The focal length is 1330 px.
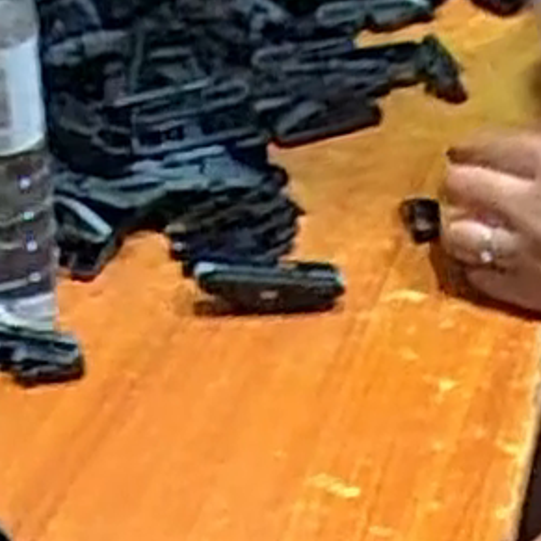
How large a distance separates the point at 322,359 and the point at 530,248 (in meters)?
0.113

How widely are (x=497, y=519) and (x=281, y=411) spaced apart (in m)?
0.110

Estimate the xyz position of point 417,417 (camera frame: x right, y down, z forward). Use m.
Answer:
(0.066, 0.066, 0.601)

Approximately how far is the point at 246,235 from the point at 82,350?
0.140 m

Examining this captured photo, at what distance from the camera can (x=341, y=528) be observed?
53.3 centimetres

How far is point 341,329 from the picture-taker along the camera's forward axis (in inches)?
26.08

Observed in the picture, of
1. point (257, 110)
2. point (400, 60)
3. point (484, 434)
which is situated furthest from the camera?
point (400, 60)

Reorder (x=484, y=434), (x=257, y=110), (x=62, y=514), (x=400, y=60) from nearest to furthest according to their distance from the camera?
(x=62, y=514)
(x=484, y=434)
(x=257, y=110)
(x=400, y=60)

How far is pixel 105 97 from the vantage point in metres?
0.842

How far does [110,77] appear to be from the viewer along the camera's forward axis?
0.863 m

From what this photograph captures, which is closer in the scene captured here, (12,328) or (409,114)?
(12,328)

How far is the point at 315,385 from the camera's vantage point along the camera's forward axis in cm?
61.7

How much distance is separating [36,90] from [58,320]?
0.386 ft

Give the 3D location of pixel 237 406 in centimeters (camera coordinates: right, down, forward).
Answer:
(-1.5, 6.2, 60.4)

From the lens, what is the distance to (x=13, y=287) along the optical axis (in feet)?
2.111

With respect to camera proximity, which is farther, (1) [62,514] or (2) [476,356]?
(2) [476,356]

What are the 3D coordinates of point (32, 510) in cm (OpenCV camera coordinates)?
(-9.6, 9.7, 52.8)

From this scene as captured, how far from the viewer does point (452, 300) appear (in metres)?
0.683

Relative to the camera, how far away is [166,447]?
57.3 centimetres

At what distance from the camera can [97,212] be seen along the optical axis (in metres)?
0.709

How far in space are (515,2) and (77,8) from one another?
37.2cm

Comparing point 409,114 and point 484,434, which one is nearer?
point 484,434

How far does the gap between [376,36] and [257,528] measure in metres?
0.530
